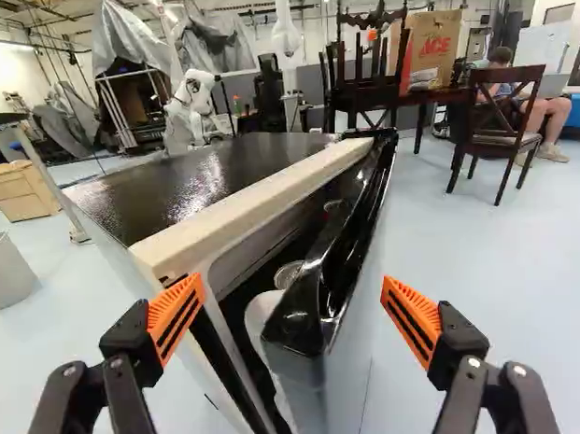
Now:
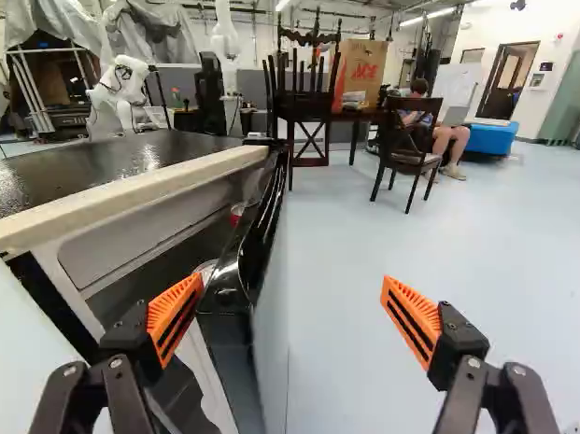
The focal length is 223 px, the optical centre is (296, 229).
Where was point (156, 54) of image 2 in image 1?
[216, 65]
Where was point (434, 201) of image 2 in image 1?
[527, 189]
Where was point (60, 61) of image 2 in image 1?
[137, 82]
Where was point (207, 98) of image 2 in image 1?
[266, 100]
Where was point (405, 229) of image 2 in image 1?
[494, 223]
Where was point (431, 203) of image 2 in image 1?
[523, 192]
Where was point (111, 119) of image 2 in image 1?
[183, 131]
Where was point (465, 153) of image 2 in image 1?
[564, 129]
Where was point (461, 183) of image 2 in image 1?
[562, 166]
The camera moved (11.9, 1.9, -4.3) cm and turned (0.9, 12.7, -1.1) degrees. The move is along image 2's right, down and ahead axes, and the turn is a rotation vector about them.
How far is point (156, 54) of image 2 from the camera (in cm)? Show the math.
In image 1: (216, 65)
Lens distortion: small
Corrected for the turn = (216, 65) rotated by (-0.9, -12.7, 1.1) degrees = (159, 50)
Shift in y = 50 − 54 = -4 px, too small to triangulate
Estimated depth ≈ 322.3 cm
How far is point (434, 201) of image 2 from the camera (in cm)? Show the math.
In image 1: (527, 189)
Lens distortion: small
Corrected for the turn = (527, 189) rotated by (-0.9, -12.7, 1.1) degrees = (443, 202)
Shift in x = 443 − 434 = 9 px, too small to triangulate
Estimated depth ≈ 229.6 cm
